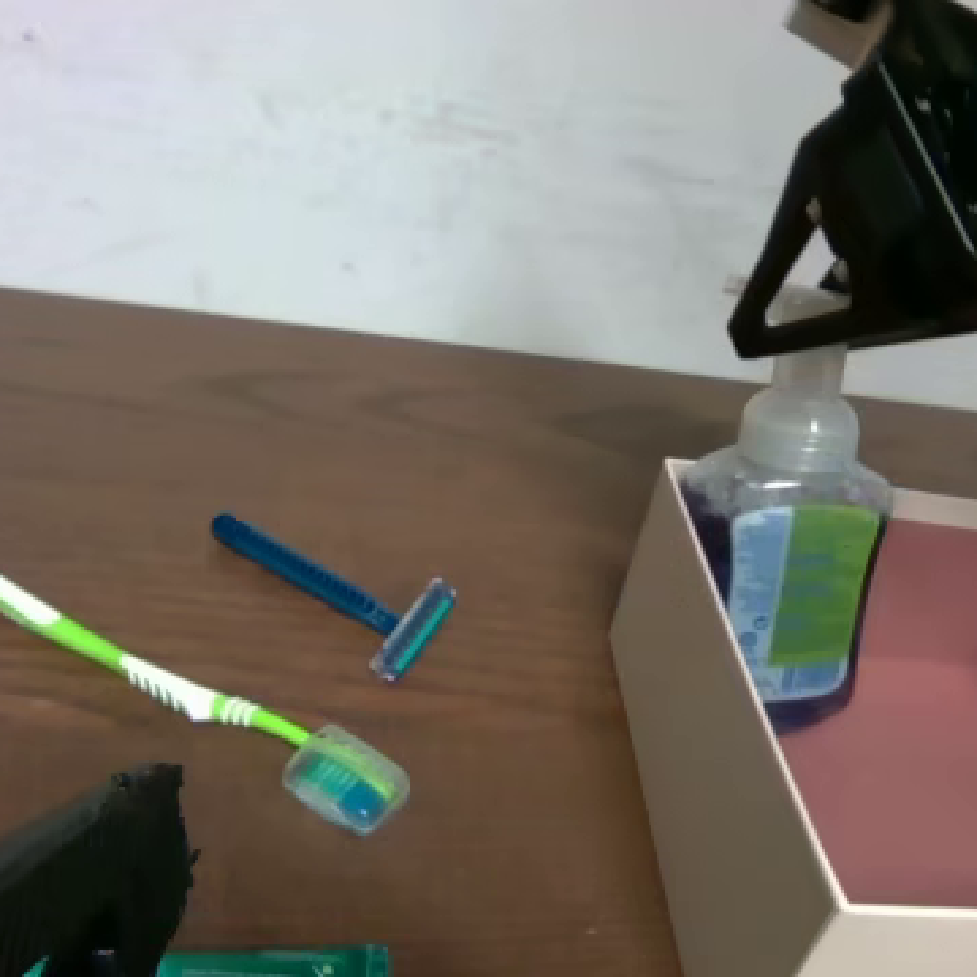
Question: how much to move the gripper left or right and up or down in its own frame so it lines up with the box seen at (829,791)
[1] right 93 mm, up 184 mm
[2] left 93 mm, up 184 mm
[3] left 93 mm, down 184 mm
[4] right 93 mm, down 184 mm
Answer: 4

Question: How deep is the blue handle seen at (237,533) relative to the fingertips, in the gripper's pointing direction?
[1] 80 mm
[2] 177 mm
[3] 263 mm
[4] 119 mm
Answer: 3

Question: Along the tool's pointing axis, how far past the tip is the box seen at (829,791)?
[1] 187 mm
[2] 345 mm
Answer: 1

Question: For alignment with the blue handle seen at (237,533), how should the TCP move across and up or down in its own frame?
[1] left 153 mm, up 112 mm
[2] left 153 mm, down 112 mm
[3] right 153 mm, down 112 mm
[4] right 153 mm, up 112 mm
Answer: 2

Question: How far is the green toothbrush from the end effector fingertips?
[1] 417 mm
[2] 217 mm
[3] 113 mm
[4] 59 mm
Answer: 2

